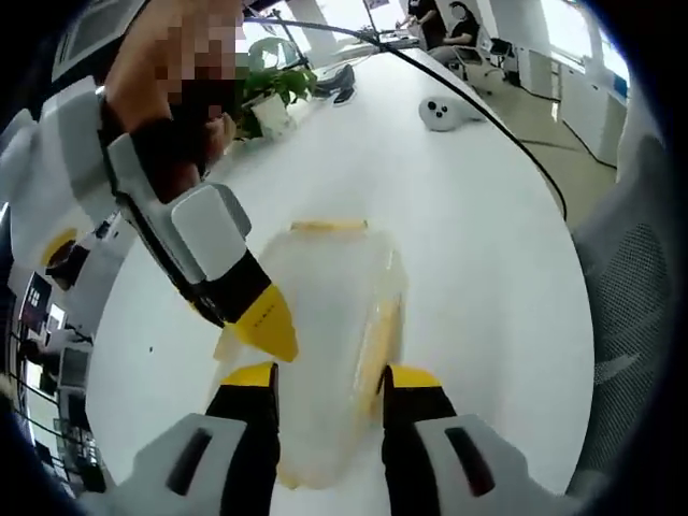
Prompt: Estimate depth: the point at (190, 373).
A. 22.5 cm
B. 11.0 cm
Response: A

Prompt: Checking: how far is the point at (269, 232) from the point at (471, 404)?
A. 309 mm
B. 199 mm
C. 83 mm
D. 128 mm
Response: A

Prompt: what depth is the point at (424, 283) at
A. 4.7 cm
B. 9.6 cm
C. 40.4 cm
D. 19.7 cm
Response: D

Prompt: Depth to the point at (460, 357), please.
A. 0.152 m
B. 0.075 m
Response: A

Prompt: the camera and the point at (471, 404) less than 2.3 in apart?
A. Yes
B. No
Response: B

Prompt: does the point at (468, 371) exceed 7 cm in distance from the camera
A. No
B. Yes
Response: B

